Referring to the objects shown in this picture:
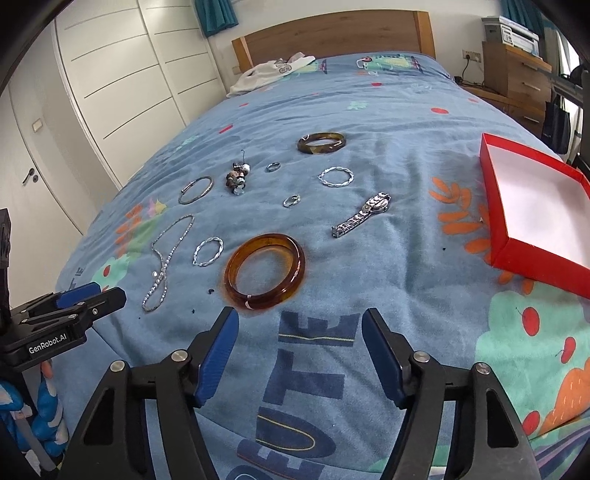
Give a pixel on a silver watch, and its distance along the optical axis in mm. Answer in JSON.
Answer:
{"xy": [363, 214], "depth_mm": 211}

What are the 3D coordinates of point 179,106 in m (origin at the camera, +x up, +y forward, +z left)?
(1.049, 1.221, 0.875)

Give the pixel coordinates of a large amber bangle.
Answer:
(264, 271)

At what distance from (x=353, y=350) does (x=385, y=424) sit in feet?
0.189

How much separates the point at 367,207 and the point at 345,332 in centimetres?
12.3

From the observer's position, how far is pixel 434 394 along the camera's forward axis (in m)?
0.050

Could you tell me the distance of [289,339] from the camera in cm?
16.0

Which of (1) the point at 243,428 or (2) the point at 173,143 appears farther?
(2) the point at 173,143

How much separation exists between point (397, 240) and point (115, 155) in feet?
4.563

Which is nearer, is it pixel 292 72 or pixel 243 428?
pixel 243 428

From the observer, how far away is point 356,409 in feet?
0.383

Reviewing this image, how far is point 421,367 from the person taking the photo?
64 mm

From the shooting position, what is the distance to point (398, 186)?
0.221 m

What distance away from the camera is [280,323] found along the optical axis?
0.549ft

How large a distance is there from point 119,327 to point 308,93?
2.717ft

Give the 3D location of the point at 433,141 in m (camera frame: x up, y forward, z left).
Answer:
(0.170, 0.277, -0.206)

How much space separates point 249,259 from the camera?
0.218 meters

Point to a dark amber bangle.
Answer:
(322, 142)

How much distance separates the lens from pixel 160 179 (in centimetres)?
44.6

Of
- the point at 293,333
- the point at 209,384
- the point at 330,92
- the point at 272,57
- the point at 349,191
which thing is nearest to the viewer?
the point at 209,384
